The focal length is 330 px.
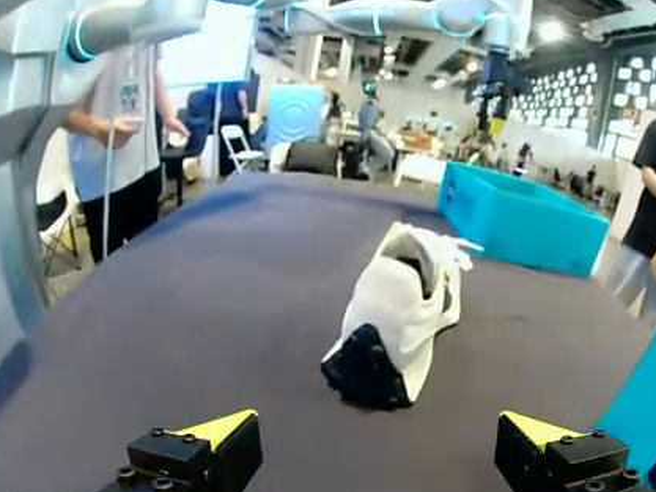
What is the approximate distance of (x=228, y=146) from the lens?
369.4 cm

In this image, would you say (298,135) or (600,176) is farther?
(600,176)

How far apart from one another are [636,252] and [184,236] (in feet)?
5.170

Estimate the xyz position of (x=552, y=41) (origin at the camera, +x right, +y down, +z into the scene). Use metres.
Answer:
(4.594, -4.863, 5.066)

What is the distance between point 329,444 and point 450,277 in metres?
0.227

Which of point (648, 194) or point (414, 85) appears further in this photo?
point (414, 85)

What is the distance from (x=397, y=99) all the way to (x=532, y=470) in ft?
22.713

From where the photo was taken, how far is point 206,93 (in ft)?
11.238

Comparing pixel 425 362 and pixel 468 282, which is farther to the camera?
pixel 468 282

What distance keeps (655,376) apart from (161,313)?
49.4 cm

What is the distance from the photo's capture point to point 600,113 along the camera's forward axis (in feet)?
14.713

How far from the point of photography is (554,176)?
560.2 cm

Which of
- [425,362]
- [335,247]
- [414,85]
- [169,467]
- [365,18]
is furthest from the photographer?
[414,85]

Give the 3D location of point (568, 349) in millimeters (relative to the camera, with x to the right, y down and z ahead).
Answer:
(310, 127, 331)

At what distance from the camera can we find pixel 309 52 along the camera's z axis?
17.916 ft

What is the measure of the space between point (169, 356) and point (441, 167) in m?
2.046

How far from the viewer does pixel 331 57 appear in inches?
247.14

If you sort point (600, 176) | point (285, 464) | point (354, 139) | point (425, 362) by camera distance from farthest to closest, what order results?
point (600, 176) > point (354, 139) > point (425, 362) > point (285, 464)

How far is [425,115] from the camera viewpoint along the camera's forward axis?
592.7 centimetres

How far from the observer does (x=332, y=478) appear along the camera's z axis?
0.187 meters

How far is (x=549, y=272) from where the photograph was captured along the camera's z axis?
557 millimetres

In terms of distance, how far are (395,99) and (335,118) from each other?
261.7cm

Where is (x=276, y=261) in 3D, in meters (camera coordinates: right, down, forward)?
(-0.078, 0.022, 0.496)
